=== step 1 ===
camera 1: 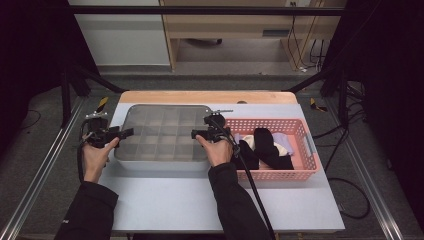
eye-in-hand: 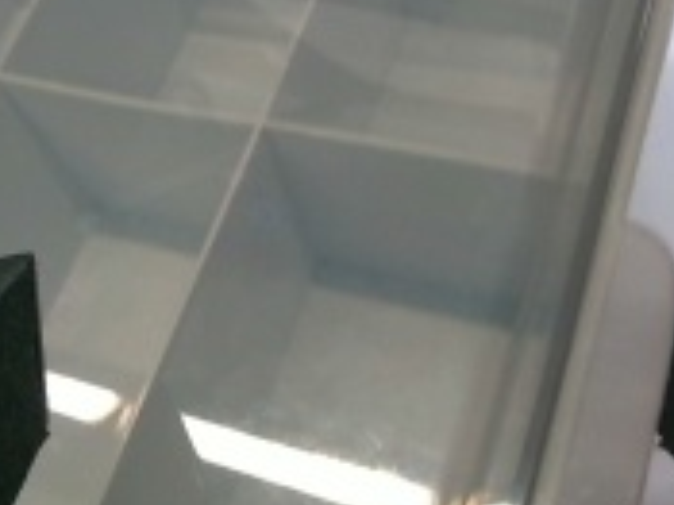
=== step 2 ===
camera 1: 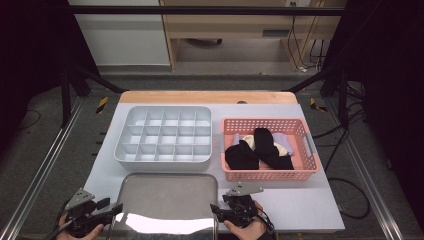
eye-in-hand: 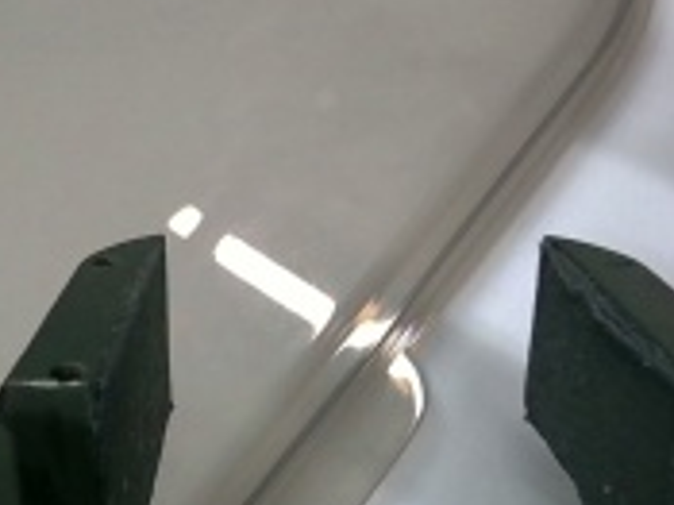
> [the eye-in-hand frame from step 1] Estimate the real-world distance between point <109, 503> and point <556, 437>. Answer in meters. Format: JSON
{"value_m": 0.068}
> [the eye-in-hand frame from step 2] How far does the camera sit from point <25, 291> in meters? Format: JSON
{"value_m": 0.148}
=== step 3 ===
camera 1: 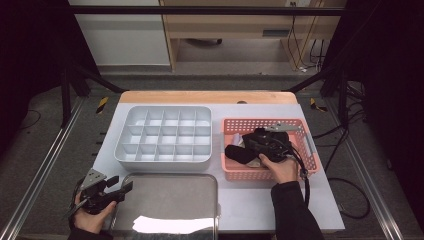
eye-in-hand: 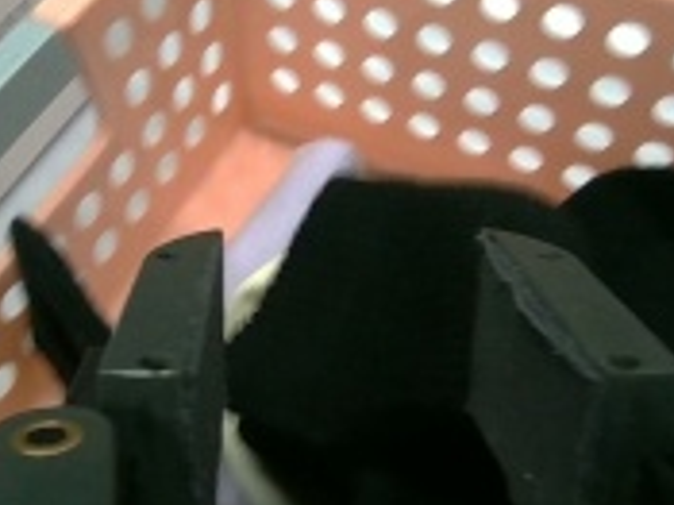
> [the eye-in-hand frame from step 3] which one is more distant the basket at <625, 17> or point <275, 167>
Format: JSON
{"value": "point <275, 167>"}
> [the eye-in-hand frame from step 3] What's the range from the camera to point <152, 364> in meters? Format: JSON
{"value_m": 0.075}
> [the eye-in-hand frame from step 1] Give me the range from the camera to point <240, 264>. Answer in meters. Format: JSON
{"value_m": 0.151}
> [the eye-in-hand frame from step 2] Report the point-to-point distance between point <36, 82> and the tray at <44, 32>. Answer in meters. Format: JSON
{"value_m": 0.014}
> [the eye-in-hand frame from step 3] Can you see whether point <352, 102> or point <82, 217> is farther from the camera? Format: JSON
{"value": "point <352, 102>"}
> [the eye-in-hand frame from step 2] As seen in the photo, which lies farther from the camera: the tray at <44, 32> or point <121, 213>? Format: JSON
{"value": "tray at <44, 32>"}
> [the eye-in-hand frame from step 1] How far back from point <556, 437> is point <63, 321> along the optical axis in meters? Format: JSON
{"value_m": 0.102}
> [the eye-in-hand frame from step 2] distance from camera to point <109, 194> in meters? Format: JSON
{"value_m": 0.154}
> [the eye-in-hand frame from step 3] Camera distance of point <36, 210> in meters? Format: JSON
{"value_m": 0.193}
